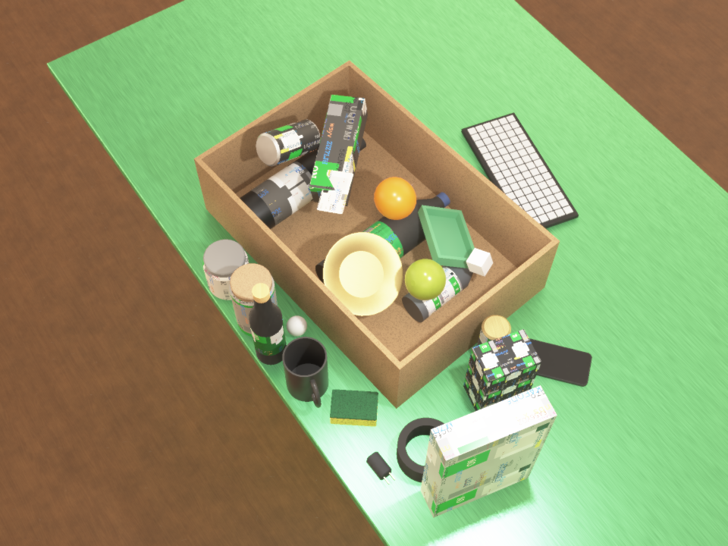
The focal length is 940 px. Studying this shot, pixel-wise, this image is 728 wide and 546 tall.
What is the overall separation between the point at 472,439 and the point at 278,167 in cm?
86.0

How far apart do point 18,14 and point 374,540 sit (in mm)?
2383

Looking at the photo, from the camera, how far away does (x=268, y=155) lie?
182.4cm

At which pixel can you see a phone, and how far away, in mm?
(563, 363), 1790 mm

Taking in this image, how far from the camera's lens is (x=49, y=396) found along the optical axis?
8.975ft

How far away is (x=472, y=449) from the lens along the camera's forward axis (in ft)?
4.613

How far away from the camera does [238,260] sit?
180.1 centimetres

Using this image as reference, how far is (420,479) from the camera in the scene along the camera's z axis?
1.663m

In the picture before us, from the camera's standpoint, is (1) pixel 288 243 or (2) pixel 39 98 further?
(2) pixel 39 98

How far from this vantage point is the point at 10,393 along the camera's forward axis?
2.739 metres

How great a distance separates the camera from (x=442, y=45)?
223.0 cm

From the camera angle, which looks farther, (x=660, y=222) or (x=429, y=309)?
(x=660, y=222)

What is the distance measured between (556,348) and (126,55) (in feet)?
3.961

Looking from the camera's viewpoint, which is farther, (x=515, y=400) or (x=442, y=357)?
(x=442, y=357)

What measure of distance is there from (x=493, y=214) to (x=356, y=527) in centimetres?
108.9

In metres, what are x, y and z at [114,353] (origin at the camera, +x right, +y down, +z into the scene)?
(-0.746, 0.241, 2.807)

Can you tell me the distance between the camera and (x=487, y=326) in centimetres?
168.9

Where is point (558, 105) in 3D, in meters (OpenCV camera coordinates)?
(0.442, -0.380, 2.134)

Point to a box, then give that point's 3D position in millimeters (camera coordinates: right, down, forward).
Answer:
(339, 142), at (-49, -262, 1883)
